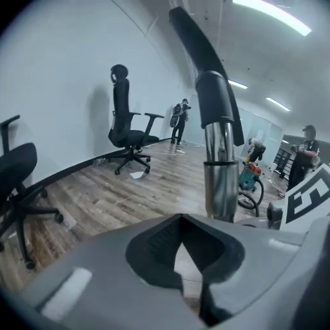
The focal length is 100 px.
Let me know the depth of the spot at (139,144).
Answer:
Around 114.4 cm.
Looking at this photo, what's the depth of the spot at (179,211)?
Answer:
It's 79.0 cm away.
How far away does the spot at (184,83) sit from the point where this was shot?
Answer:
It's about 335.9 cm away.
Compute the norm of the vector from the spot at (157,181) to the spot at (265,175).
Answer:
It comes to 355.8 cm.
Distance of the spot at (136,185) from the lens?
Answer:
Looks like 103.9 cm.
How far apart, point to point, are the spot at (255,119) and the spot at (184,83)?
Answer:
380.9 cm
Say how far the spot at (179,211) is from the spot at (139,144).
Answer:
They're about 85.1 cm apart.
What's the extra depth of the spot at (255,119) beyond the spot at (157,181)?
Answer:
Roughly 207.2 cm.
